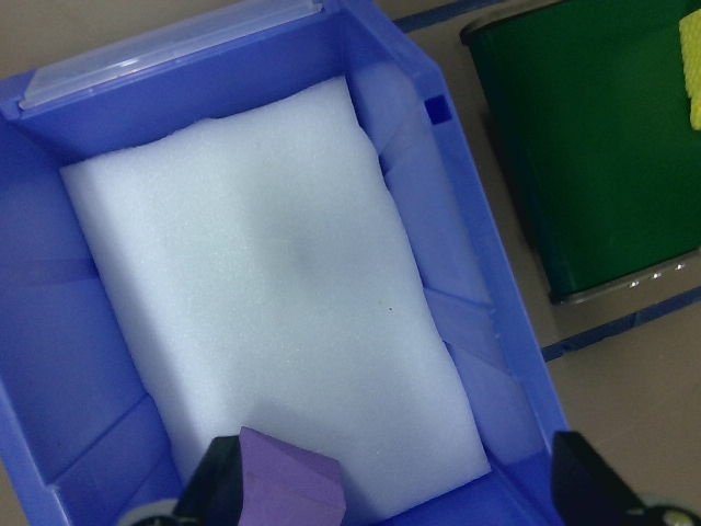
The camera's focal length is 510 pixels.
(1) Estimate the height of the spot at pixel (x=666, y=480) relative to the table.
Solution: Roughly 0.0 cm
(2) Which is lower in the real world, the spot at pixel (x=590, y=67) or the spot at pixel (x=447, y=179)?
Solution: The spot at pixel (x=590, y=67)
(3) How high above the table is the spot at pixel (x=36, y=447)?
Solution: Roughly 13.2 cm
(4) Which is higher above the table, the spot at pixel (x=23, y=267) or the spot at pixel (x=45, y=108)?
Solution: The spot at pixel (x=23, y=267)
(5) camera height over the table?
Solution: Roughly 32.5 cm
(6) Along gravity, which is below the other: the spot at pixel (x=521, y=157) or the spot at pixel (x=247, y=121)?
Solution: The spot at pixel (x=247, y=121)
